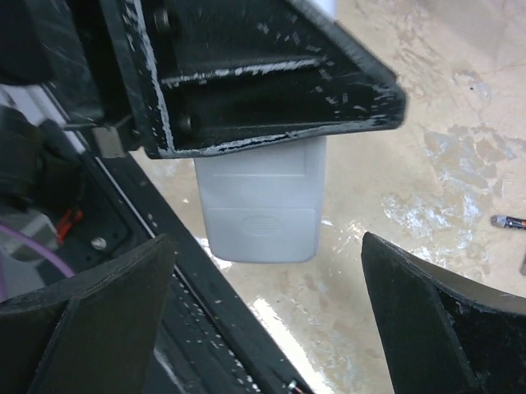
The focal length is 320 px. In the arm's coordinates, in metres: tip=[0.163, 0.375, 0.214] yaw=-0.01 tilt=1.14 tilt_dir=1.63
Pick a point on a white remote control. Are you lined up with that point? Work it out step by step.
White remote control: at (261, 205)
Spot straight below the gripper: (266, 240)
Offset right in the image ~ 0.000 m
Offset up in the image ~ 0.013 m
Image right, in the arm's axes = (cos(yaw), sin(yaw)) = (cos(-0.01), sin(-0.01)) = (1.000, -0.010)
Image up, in the arm's axes = (-sin(yaw), cos(yaw)) = (0.010, 1.000)
Move = offset right * image right + offset up * image up = 0.000 * (1.000, -0.010) + 0.013 * (0.010, 1.000) = (0.000, 0.013) m
Goal = tip + move = (0.163, 0.375) + (0.000, 0.013) = (0.163, 0.388) m
Length of the move = sqrt(0.000**2 + 0.013**2) = 0.013 m
Lined up (within 0.02 m)? 0.013 < 0.02, so yes
